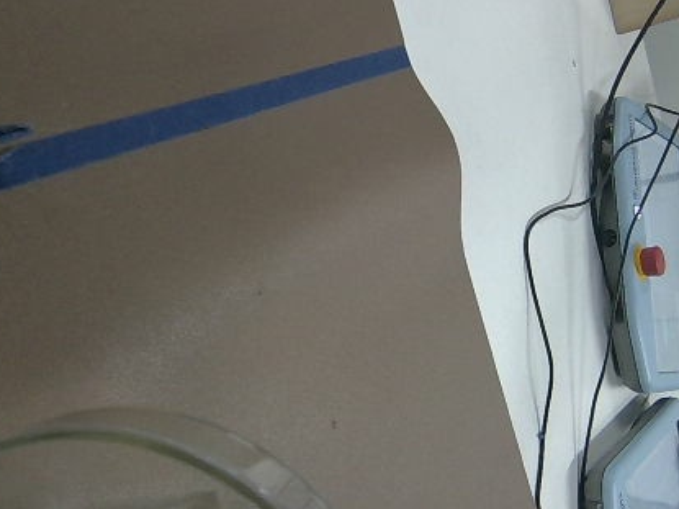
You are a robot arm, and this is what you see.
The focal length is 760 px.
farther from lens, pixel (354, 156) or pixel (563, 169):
pixel (563, 169)
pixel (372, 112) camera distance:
31 cm
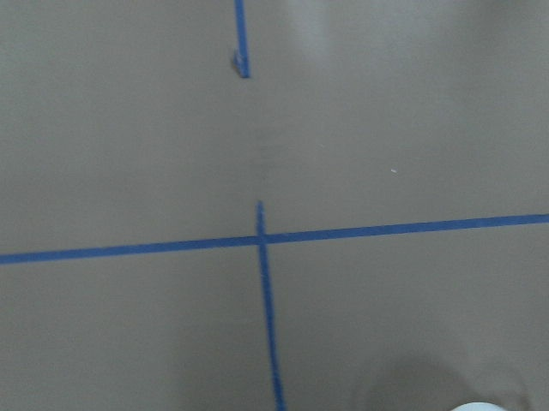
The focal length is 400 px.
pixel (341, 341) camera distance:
41 cm
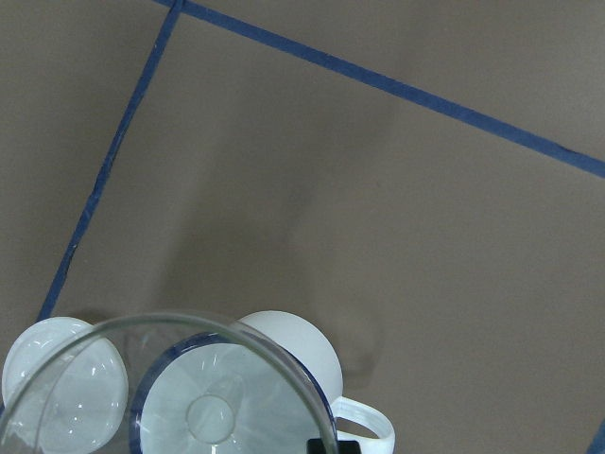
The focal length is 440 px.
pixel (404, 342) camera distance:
31 cm
